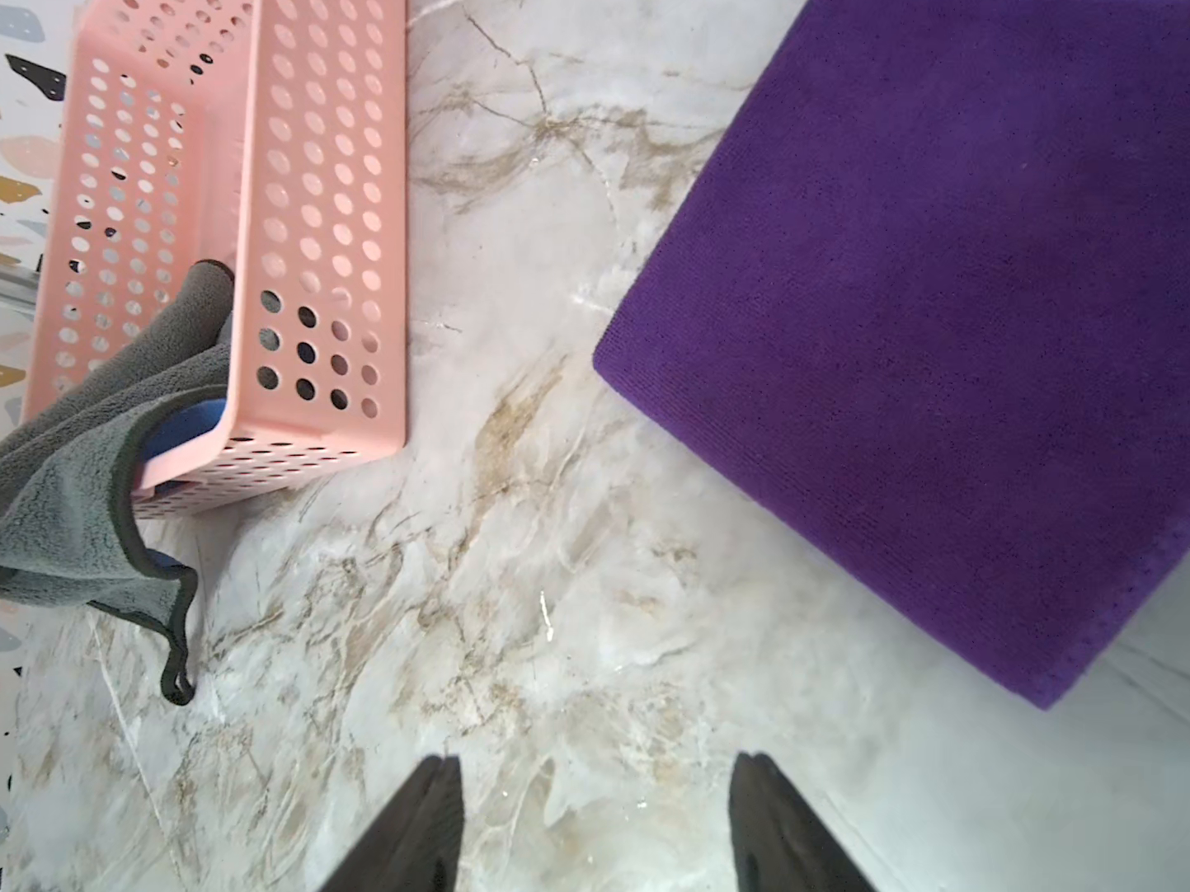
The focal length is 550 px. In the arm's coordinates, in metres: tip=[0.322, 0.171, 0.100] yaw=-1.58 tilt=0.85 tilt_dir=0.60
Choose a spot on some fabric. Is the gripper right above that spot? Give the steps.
Fabric: at (1025, 261)
Going straight down, the gripper lands at: (760, 699)
Error right in the picture ≈ 0.075 m
Error up in the picture ≈ 0.106 m
Picture right, in the arm's axes = (cos(yaw), sin(yaw)) = (cos(-1.58), sin(-1.58)) = (-0.009, -1.000)
Picture up, in the arm's axes = (-sin(yaw), cos(yaw)) = (1.000, -0.009)
Move = error right × picture right + error up × picture up = 0.075 × (-0.009, -1.000) + 0.106 × (1.000, -0.009) = (0.105, -0.076) m
Target = tip + move = (0.322, 0.171) + (0.105, -0.076) = (0.427, 0.095) m
Length of the move = √(0.105² + (-0.076)²) = 0.130 m
Lined up (within 0.02 m)? 0.130 ≥ 0.02, so no
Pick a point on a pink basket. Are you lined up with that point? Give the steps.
Pink basket: at (283, 121)
Going straight down, the gripper lands at: (760, 699)
Error right in the picture ≈ -0.164 m
Error up in the picture ≈ 0.207 m
Picture right, in the arm's axes = (cos(yaw), sin(yaw)) = (cos(-1.58), sin(-1.58)) = (-0.009, -1.000)
Picture up, in the arm's axes = (-sin(yaw), cos(yaw)) = (1.000, -0.009)
Move = error right × picture right + error up × picture up = -0.164 × (-0.009, -1.000) + 0.207 × (1.000, -0.009) = (0.208, 0.162) m
Target = tip + move = (0.322, 0.171) + (0.208, 0.162) = (0.530, 0.333) m
Length of the move = √(0.208² + 0.162²) = 0.264 m
Lined up (within 0.02 m)? 0.264 ≥ 0.02, so no
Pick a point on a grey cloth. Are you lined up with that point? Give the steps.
Grey cloth: at (41, 513)
Going straight down, the gripper lands at: (760, 699)
Error right in the picture ≈ -0.277 m
Error up in the picture ≈ 0.057 m
Picture right, in the arm's axes = (cos(yaw), sin(yaw)) = (cos(-1.58), sin(-1.58)) = (-0.009, -1.000)
Picture up, in the arm's axes = (-sin(yaw), cos(yaw)) = (1.000, -0.009)
Move = error right × picture right + error up × picture up = -0.277 × (-0.009, -1.000) + 0.057 × (1.000, -0.009) = (0.059, 0.276) m
Target = tip + move = (0.322, 0.171) + (0.059, 0.276) = (0.381, 0.447) m
Length of the move = √(0.059² + 0.276²) = 0.282 m
Lined up (within 0.02 m)? 0.282 ≥ 0.02, so no
